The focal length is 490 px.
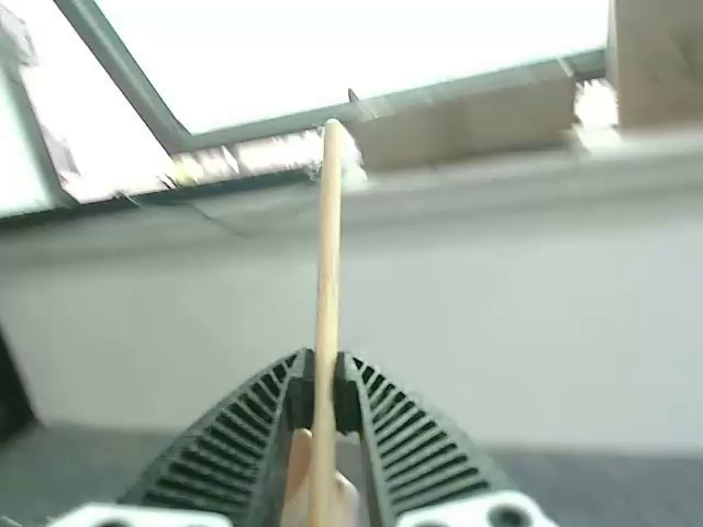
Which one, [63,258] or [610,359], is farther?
[63,258]

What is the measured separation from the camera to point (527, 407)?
465 mm

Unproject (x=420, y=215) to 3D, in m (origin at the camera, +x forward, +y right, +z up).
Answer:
(0.442, 0.050, 0.043)

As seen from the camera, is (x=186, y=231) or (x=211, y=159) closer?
(x=186, y=231)

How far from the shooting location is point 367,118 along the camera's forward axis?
41.6 centimetres

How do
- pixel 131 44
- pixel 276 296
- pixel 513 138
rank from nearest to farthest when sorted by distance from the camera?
pixel 513 138
pixel 276 296
pixel 131 44

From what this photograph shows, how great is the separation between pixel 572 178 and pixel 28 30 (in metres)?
0.752

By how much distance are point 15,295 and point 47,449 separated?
7.69 inches

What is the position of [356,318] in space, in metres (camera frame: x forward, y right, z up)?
(0.493, -0.007, -0.055)

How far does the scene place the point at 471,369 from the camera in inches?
18.56

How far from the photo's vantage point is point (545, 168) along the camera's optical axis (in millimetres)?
391

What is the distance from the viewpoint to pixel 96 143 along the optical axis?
2.368 ft

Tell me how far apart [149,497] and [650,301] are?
1.403 feet

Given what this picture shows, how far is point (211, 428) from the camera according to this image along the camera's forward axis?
9.4 cm

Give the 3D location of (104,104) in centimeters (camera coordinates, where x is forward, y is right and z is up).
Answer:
(70.0, -36.4, 22.4)

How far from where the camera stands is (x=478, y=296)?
451 mm

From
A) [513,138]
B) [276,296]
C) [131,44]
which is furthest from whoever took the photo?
[131,44]

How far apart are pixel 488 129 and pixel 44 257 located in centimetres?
52.9

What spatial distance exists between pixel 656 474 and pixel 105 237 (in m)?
0.596

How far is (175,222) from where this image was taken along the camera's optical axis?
0.514 m

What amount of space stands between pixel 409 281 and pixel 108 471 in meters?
0.395

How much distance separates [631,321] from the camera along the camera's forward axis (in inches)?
16.48

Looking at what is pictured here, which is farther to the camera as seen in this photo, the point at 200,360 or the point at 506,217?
the point at 200,360
